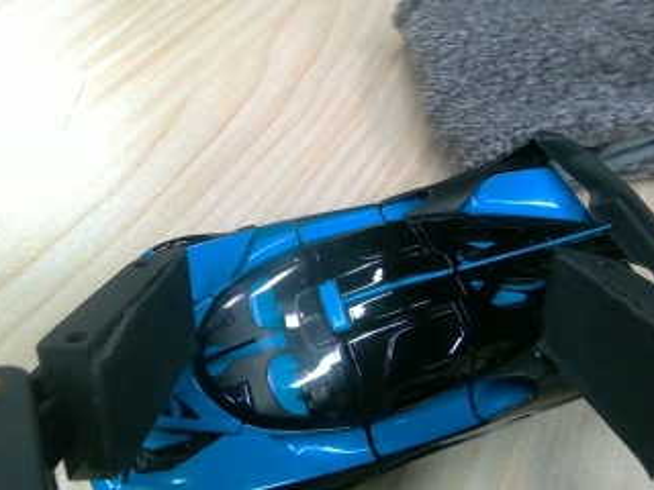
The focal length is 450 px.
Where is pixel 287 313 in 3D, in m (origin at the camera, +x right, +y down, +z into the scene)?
(-0.009, 0.015, 0.100)

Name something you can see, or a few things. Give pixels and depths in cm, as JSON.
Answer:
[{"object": "glossy blue-and-black toy car", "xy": [372, 327], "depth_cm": 9.3}]

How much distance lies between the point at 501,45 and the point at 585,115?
3.9 cm

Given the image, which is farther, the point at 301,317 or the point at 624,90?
the point at 624,90

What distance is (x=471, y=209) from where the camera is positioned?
0.388 ft

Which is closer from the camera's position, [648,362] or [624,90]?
[648,362]

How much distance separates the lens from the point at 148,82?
177mm

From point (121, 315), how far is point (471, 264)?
0.07 m

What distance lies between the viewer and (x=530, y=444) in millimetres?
115

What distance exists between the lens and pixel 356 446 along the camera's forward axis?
0.09 m

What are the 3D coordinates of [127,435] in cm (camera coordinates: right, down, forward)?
(-3.0, 2.9, 6.6)

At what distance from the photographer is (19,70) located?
175 mm

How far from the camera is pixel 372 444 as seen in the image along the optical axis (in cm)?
9.1

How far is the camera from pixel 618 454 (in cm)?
11.5

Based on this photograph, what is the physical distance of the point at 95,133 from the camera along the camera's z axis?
16.1 centimetres

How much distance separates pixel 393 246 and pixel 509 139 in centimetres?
7.3

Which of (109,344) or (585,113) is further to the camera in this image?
(585,113)
